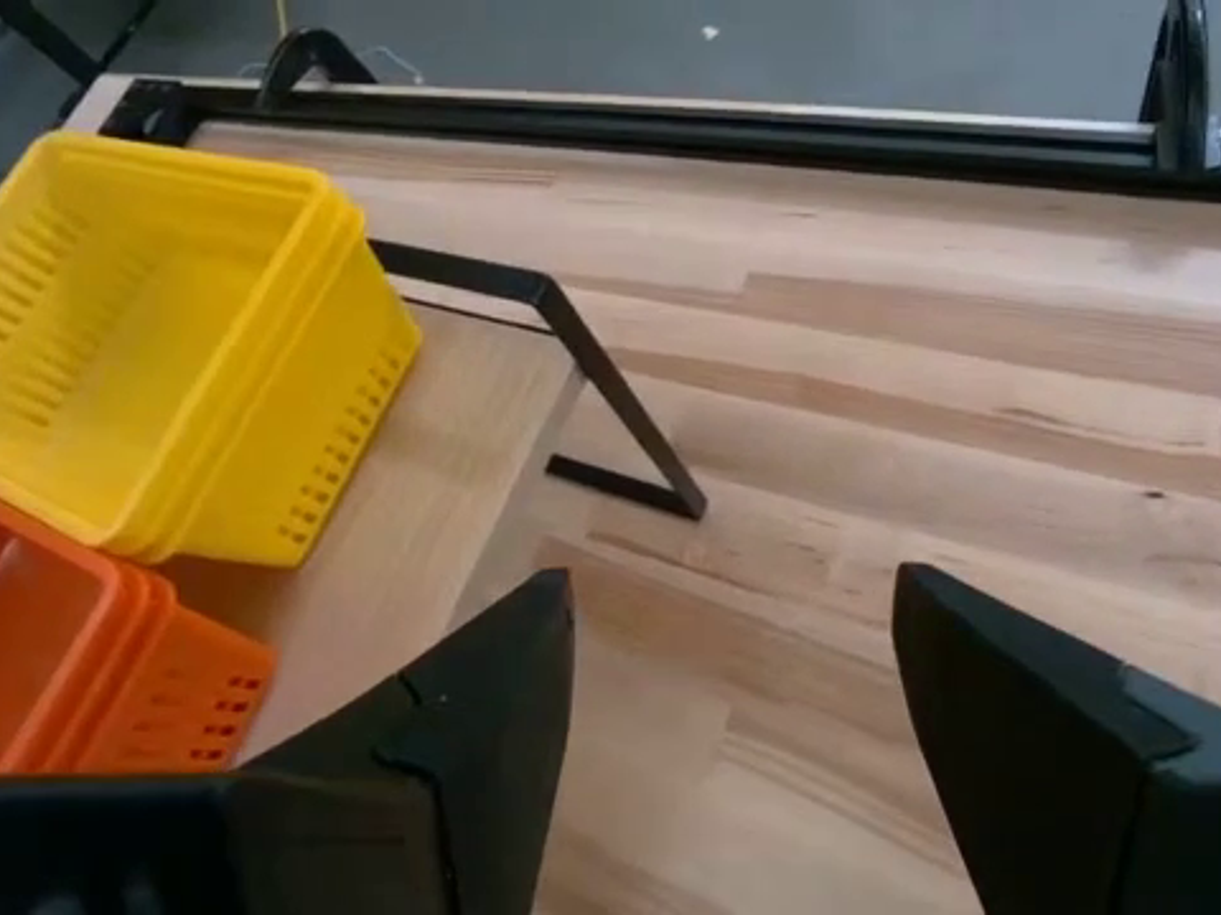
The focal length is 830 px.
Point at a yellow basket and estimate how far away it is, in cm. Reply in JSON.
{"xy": [136, 364], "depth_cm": 30.8}
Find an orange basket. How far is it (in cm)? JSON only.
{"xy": [24, 651], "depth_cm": 27.7}
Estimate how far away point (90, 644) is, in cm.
18.5
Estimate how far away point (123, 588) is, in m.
0.191
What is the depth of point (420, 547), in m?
0.258
